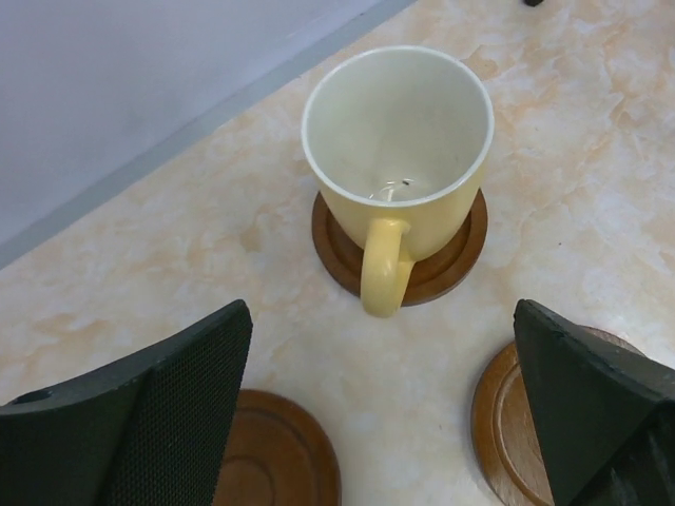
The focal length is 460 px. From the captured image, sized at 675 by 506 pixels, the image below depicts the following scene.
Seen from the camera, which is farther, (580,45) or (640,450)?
(580,45)

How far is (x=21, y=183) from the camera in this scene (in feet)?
1.025

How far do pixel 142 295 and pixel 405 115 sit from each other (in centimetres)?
20.0

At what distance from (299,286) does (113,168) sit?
0.555 feet

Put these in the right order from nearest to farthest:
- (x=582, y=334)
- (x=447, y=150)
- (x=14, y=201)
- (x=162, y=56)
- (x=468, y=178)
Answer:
(x=582, y=334) < (x=468, y=178) < (x=447, y=150) < (x=162, y=56) < (x=14, y=201)

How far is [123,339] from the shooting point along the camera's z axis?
29.6cm

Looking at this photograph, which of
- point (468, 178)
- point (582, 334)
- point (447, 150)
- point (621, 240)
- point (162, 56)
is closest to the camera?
point (582, 334)

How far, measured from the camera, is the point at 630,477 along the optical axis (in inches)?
2.99

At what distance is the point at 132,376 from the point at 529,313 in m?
0.104

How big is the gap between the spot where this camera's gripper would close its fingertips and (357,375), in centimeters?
12.6

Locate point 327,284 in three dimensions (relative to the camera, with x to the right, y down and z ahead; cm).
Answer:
(-0.5, 1.9, 28.6)

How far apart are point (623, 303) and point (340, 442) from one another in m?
0.182

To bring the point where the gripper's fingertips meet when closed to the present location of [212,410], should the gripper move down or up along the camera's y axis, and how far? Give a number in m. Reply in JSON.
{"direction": "down", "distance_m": 0.021}

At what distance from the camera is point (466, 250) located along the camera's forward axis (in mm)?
269

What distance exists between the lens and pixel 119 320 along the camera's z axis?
301mm

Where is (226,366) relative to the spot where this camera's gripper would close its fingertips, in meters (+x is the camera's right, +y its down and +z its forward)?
(-0.045, 0.012, -0.021)

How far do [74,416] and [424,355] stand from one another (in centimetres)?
21.6

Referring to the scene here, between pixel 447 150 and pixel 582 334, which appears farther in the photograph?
pixel 447 150

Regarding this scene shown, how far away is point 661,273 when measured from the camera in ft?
0.827

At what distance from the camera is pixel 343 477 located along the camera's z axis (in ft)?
0.809

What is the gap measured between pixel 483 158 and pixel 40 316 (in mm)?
294

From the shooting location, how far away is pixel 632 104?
292 millimetres

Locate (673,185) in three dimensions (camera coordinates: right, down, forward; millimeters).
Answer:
(214, -43, 268)

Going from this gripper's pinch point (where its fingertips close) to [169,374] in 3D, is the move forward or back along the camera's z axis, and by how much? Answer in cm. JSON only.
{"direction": "back", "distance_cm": 5.4}

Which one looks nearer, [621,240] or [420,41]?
[621,240]

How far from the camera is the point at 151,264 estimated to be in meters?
0.312

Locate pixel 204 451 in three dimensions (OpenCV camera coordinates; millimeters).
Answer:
(-32, 48, 113)
